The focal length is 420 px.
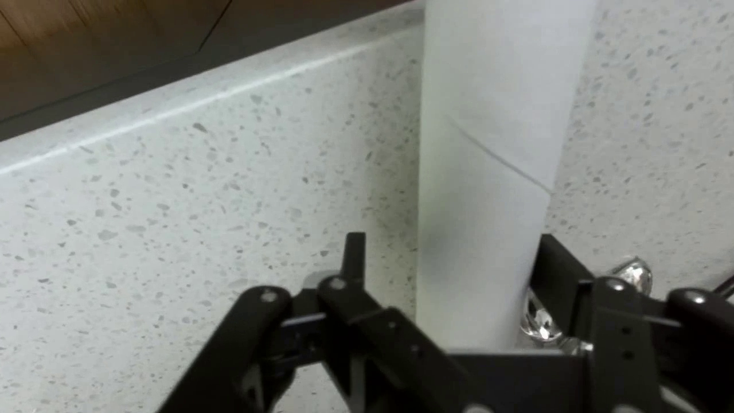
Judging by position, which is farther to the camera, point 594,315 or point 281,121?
point 281,121

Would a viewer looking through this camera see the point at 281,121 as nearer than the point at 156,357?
Yes

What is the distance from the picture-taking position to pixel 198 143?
150mm

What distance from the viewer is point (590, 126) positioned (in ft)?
0.593

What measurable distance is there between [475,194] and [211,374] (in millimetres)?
93

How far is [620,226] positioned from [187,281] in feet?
0.707

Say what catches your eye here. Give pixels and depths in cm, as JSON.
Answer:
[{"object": "empty roll", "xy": [481, 218], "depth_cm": 14.1}, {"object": "countertop", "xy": [200, 241], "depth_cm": 17.4}]

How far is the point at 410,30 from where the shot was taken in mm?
141

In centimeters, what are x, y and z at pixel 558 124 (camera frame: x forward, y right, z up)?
(13.1, 5.9, 2.6)

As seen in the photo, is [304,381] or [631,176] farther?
[304,381]

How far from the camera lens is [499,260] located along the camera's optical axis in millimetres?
149

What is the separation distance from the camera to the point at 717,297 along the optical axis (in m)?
0.115

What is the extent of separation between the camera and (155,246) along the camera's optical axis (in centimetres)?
17.1

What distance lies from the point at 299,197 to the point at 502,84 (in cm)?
8.9

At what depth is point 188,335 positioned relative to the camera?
0.205 metres

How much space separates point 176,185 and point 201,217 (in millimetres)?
17

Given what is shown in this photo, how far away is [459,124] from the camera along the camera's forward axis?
5.13 inches

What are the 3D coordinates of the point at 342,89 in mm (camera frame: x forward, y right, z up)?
(148, -10, 42)
